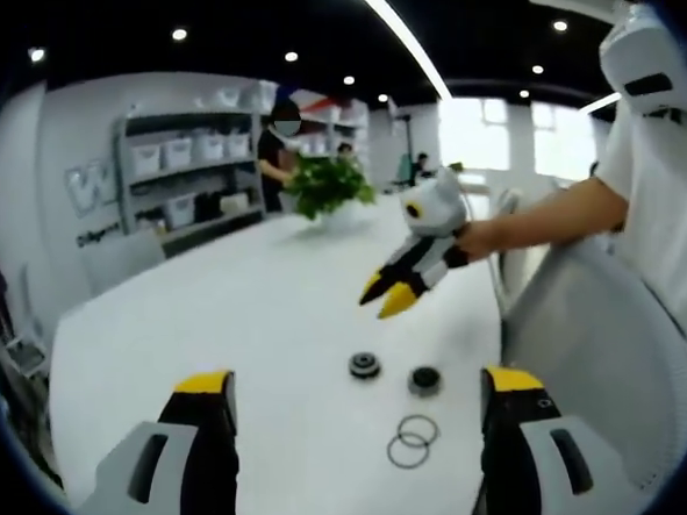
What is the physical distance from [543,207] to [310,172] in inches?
31.50

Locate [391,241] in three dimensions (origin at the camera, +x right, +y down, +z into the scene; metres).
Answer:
(0.160, -0.055, 0.823)

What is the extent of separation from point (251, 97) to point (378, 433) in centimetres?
293.7

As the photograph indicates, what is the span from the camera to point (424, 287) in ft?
0.899

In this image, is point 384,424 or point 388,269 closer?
point 384,424

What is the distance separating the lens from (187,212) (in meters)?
2.012

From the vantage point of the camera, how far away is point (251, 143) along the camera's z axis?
91.93 inches

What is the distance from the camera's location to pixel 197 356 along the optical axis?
35.4 cm

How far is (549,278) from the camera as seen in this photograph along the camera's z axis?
0.938 ft

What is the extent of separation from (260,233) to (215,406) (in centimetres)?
111.9

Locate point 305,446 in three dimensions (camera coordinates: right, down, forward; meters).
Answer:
(-0.044, 0.206, 0.210)

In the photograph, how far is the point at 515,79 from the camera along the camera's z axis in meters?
2.682

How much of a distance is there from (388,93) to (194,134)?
4.073 meters

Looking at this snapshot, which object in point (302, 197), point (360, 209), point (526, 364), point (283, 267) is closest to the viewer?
point (526, 364)

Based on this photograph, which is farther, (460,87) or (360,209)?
(460,87)

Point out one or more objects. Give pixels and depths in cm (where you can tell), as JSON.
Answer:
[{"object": "rings", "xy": [412, 440]}, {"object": "potted plant", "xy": [328, 184], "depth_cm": 87.0}]

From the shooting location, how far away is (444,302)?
447 mm

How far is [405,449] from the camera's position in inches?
7.71
